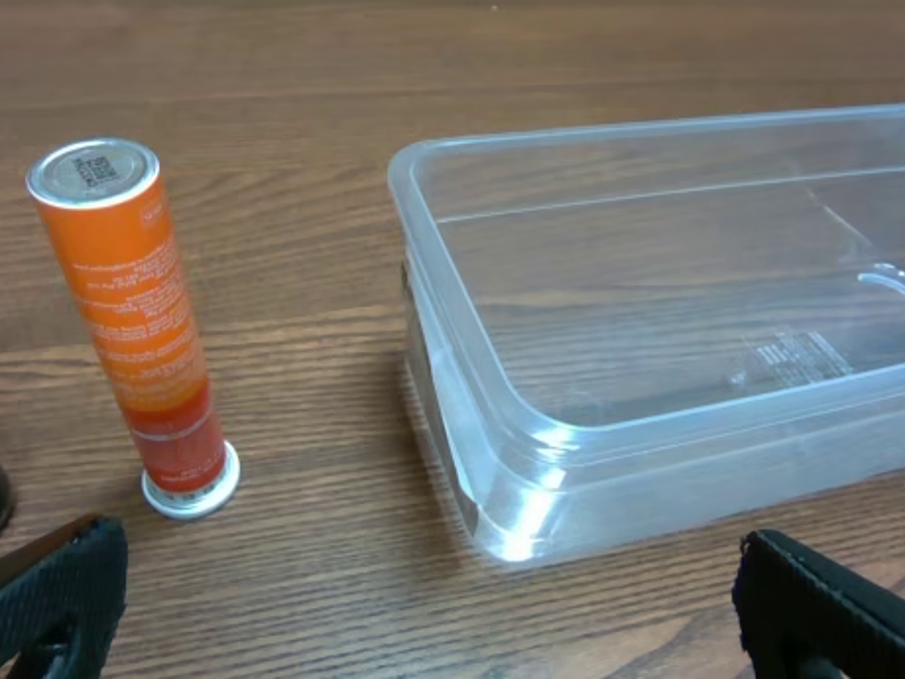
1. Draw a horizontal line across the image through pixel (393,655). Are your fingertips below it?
No.
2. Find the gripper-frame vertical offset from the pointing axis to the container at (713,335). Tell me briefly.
The gripper should go 70 mm down.
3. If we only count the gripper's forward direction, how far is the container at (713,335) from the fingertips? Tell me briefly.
211 mm ahead.
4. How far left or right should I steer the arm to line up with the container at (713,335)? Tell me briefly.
140 mm right, more or less.
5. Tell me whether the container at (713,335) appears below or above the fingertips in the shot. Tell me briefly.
The container at (713,335) appears above the fingertips in the shot.
